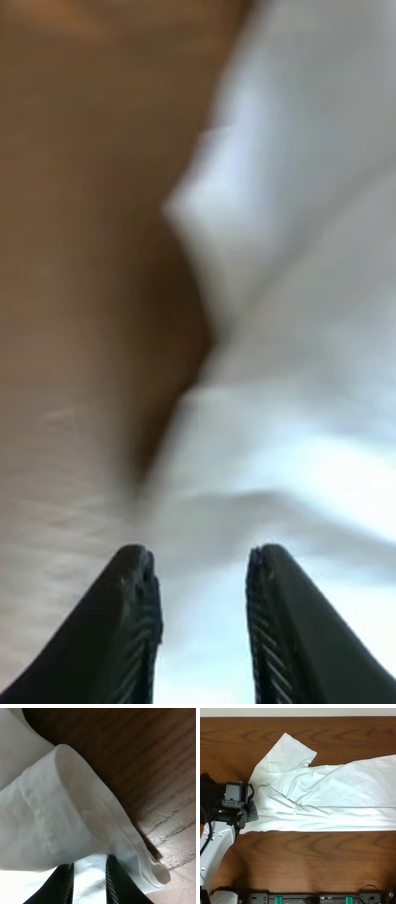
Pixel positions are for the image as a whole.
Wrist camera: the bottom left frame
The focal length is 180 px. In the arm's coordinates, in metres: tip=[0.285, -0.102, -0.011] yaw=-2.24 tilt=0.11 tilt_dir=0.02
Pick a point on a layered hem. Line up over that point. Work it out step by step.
Layered hem: pixel (43, 811)
Going straight down, the gripper lands at: (90, 868)
Gap right in the picture ≈ -0.022 m
Gap up in the picture ≈ 0.033 m
Picture right, in the arm's axes = (cos(yaw), sin(yaw)) = (cos(-2.24), sin(-2.24)) = (-0.620, -0.784)
Picture up, in the arm's axes = (-sin(yaw), cos(yaw)) = (0.784, -0.620)
Move = gap right × picture right + gap up × picture up = -0.022 × (-0.620, -0.784) + 0.033 × (0.784, -0.620) = (0.040, -0.003) m
Goal = tip + move = (0.285, -0.102) + (0.040, -0.003) = (0.325, -0.105) m
Length of the move = √(0.040² + (-0.003)²) = 0.040 m
Lined up to begin with (within 0.02 m)? 0.040 ≥ 0.02, so no
